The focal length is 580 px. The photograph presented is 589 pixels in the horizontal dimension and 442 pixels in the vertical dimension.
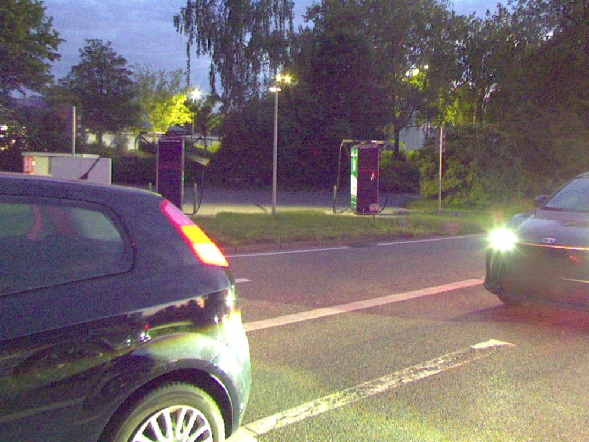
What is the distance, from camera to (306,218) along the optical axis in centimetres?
1665

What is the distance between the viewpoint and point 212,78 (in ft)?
116

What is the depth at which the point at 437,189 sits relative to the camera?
23.3 m

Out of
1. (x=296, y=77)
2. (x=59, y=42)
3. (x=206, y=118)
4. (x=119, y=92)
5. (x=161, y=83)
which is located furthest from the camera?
(x=161, y=83)

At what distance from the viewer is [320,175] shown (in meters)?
36.2

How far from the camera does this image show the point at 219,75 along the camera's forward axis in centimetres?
3405

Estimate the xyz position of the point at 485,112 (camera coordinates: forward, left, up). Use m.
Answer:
(57.68, -19.21, 10.44)

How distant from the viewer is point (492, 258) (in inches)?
266

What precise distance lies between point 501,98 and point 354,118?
61.8 feet

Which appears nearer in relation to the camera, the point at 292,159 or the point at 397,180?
the point at 292,159

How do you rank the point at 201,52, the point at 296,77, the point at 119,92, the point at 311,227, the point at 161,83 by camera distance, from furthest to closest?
the point at 161,83 → the point at 119,92 → the point at 296,77 → the point at 201,52 → the point at 311,227

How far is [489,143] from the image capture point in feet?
83.4

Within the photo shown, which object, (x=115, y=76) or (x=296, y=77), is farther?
(x=115, y=76)

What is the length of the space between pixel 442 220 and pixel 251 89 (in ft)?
66.3

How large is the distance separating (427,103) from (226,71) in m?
17.5

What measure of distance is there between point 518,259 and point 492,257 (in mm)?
510

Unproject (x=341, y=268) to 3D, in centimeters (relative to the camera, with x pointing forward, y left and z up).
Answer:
(927, -74, -72)

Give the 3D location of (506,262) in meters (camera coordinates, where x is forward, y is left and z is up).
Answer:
(6.05, -2.18, -0.41)

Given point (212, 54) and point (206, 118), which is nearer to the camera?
point (212, 54)

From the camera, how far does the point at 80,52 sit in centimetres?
4530

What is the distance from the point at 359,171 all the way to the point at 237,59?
19.0 metres

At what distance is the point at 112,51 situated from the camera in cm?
4518

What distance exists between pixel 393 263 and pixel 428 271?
0.86 meters
